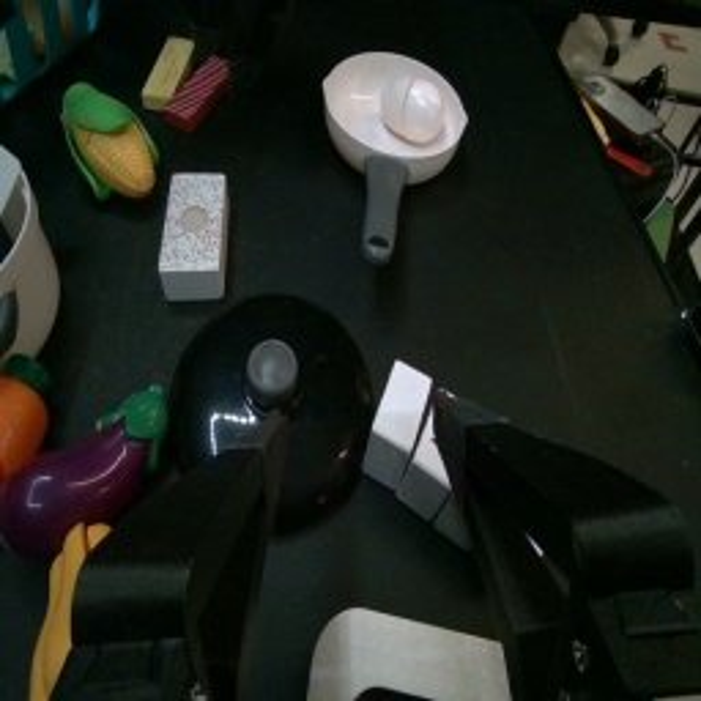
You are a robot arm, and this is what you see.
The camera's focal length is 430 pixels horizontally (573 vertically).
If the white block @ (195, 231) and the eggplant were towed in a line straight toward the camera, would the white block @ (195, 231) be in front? no
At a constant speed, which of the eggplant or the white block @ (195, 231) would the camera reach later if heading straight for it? the white block
